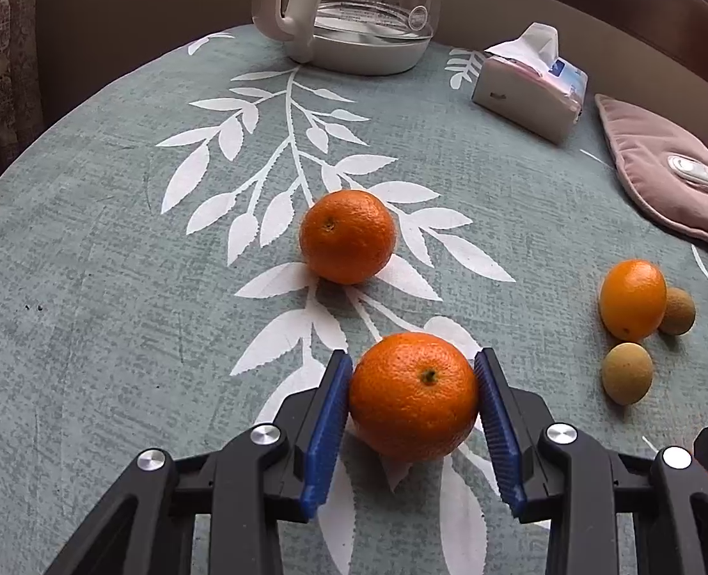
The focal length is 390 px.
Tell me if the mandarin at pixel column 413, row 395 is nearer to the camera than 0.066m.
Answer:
No.
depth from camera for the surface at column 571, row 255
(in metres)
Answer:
0.201m.
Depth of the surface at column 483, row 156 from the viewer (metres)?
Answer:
0.241m.
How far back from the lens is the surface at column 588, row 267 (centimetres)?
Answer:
19.7cm.
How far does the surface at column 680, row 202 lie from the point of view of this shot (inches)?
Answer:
9.0in.
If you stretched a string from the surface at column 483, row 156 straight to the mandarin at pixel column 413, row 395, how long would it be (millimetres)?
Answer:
195mm.
